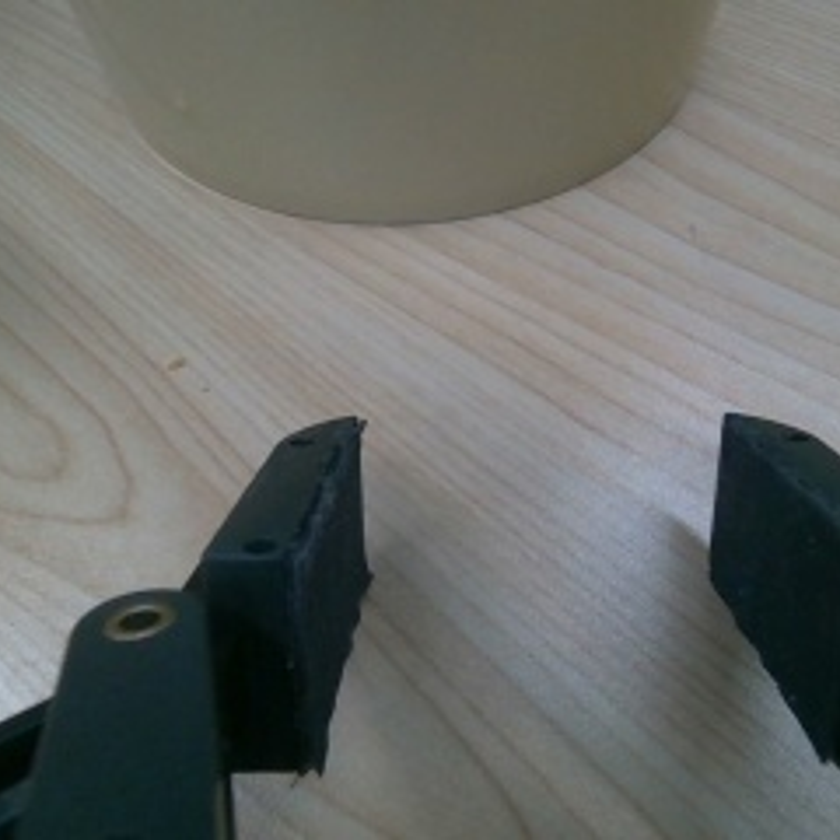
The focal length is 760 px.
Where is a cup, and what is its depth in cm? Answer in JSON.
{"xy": [344, 110], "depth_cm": 12.2}
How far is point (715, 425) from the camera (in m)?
0.121
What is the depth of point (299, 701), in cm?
6.4
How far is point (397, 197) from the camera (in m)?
0.138
